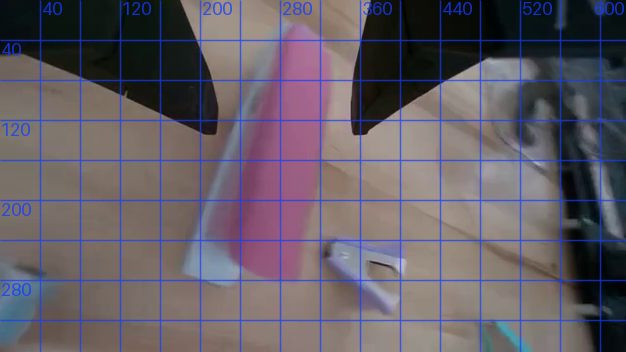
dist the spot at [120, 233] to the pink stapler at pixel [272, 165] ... 89 mm
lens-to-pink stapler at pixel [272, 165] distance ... 127 mm
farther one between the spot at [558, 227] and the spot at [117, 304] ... The spot at [558, 227]
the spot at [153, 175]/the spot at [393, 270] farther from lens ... The spot at [393, 270]
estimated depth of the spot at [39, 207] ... 141 mm
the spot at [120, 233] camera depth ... 155 mm
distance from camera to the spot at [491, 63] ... 456 mm
